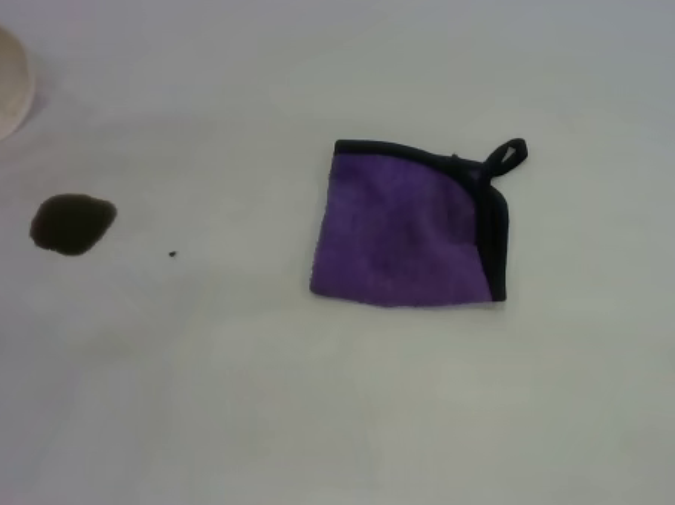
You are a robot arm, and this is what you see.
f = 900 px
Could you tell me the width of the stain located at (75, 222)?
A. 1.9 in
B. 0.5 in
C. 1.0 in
A.
